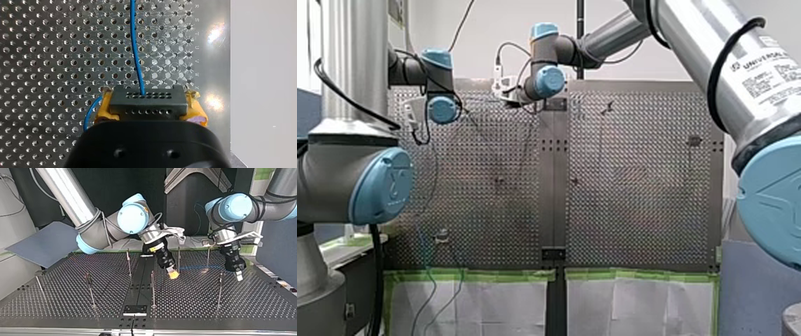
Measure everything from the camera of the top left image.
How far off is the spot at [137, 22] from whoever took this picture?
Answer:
approximately 31 centimeters
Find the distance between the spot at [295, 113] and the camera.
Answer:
approximately 34 centimeters
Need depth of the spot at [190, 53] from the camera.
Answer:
approximately 32 centimeters
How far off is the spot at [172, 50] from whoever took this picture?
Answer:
approximately 32 centimeters
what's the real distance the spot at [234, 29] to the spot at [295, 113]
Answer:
approximately 17 centimeters
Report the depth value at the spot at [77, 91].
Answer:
approximately 32 centimeters
